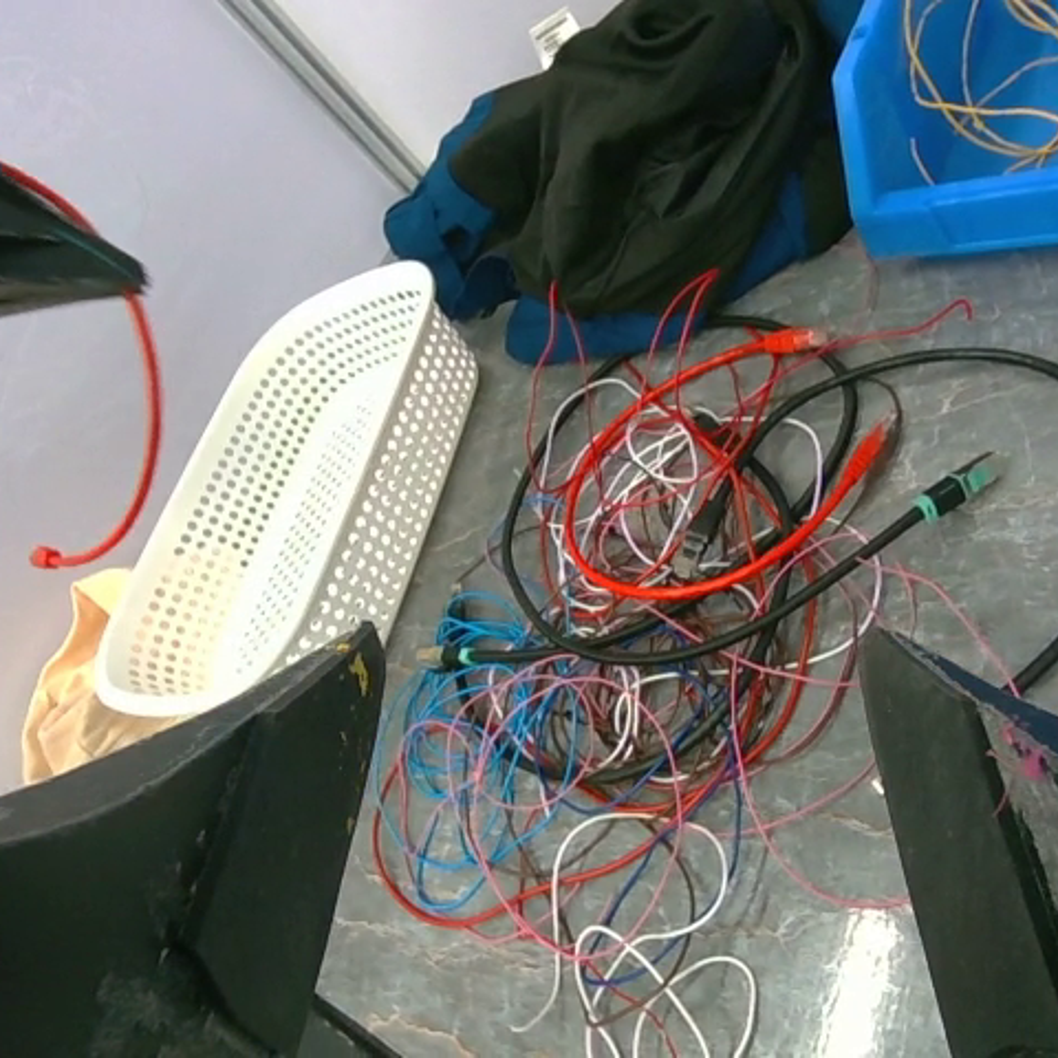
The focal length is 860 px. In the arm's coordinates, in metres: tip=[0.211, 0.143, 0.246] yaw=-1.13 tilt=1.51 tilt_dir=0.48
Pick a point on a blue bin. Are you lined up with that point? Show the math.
Blue bin: at (977, 208)
Where the gripper would land, going straight down: (980, 910)
Offset right in the picture ~ 0.083 m
Offset up in the picture ~ 0.296 m
Picture right, in the arm's axes = (cos(yaw), sin(yaw)) = (cos(-1.13), sin(-1.13)) = (0.427, -0.904)
Picture up, in the arm's axes = (-sin(yaw), cos(yaw)) = (0.904, 0.427)
Move = offset right * picture right + offset up * picture up = 0.083 * (0.427, -0.904) + 0.296 * (0.904, 0.427) = (0.303, 0.051) m
New position = tip + move = (0.211, 0.143) + (0.303, 0.051) = (0.514, 0.194) m
Distance to move = sqrt(0.303**2 + 0.051**2) = 0.307 m
Lined up (within 0.02 m)? 0.307 >= 0.02, so no
